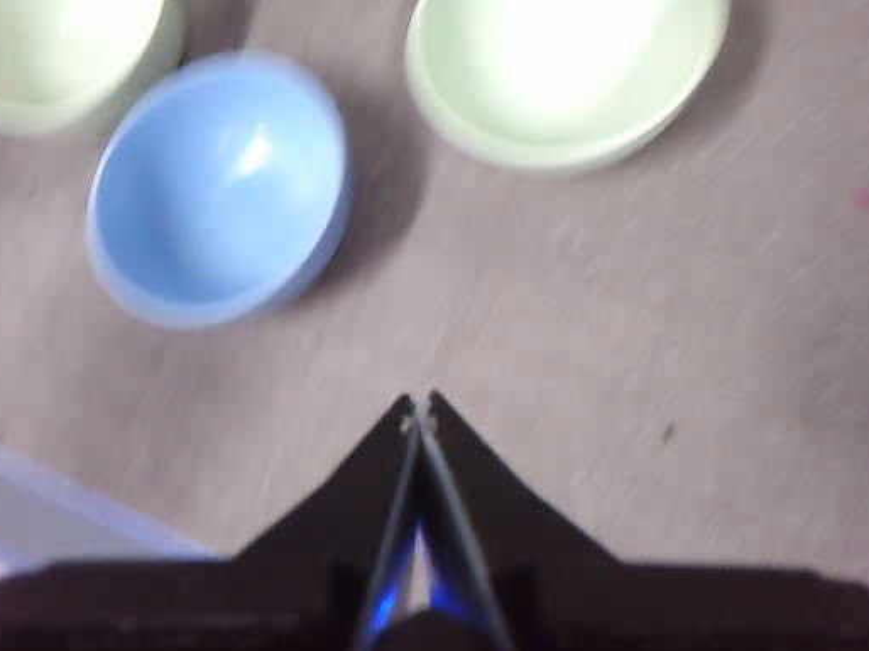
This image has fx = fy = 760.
(1) To get the tool pointing straight at the green bowl at pixel 567,31, which way do I go and by how much (metres)? Roughly is fine.
Solution: Right: 0.08 meters, then up: 0.04 meters
(2) I need the approach-axis distance from the fingertips to the blue bowl at pixel 222,200. Report lengths in metres. Roughly is fine.
Solution: 0.30 meters
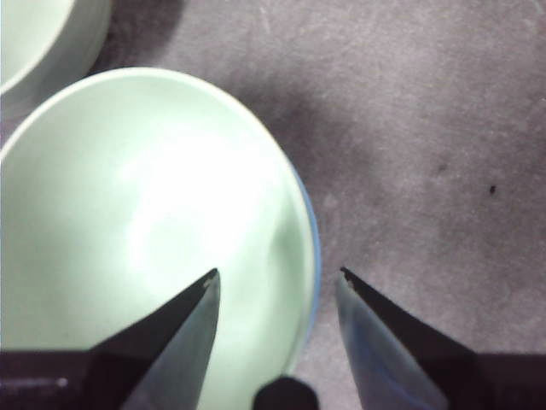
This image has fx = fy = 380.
(3) To get the tool pointing straight at the green bowl at pixel 145,181, which way do I go and by how much (metres)? Roughly is fine.
Solution: Left: 0.07 meters, then up: 0.01 meters
(4) I need the approach-axis distance from the fingertips to the green bowl at pixel 145,181. Report lengths in metres. Roughly is fine.
Solution: 0.06 meters
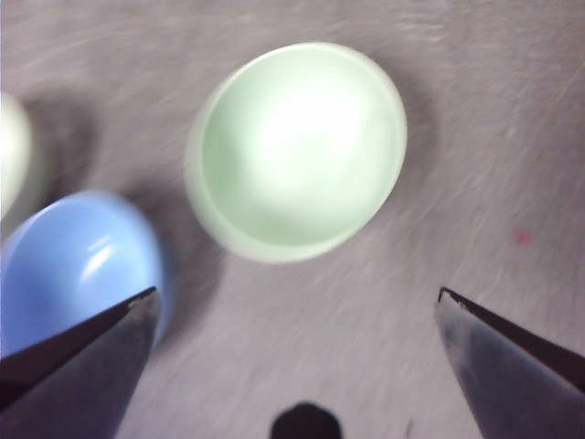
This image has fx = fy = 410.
(5) I need the approach-axis distance from the fingertips to the blue bowl at pixel 86,253. Report lengths in metres. Roughly is fine.
Solution: 0.18 meters
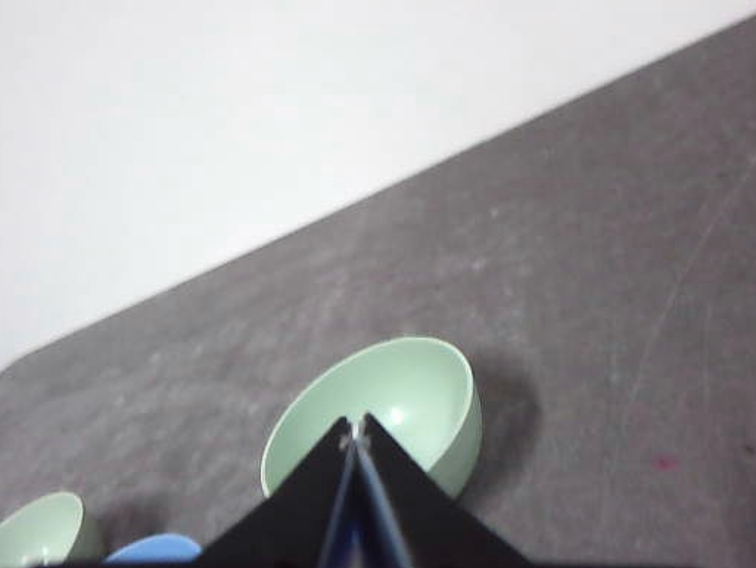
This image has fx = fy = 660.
(6) I need the approach-axis distance from the fingertips to the green bowl at pixel 52,531. Report lengths in metres. Roughly is fine.
Solution: 0.29 meters
